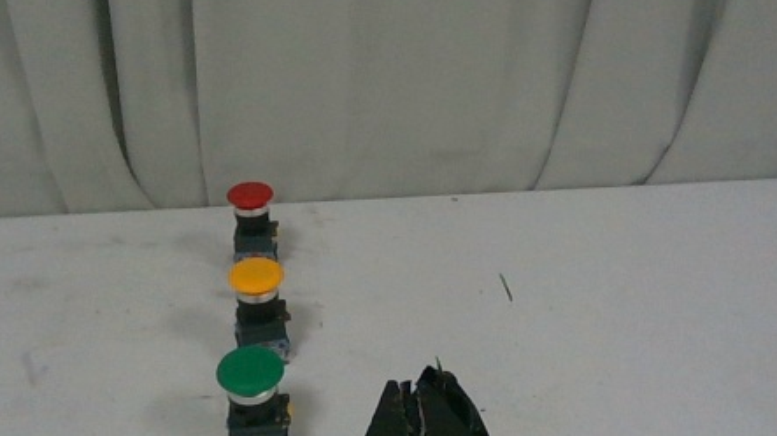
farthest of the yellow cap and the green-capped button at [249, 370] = yellow cap
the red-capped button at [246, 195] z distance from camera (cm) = 57.3
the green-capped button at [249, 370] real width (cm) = 3.6
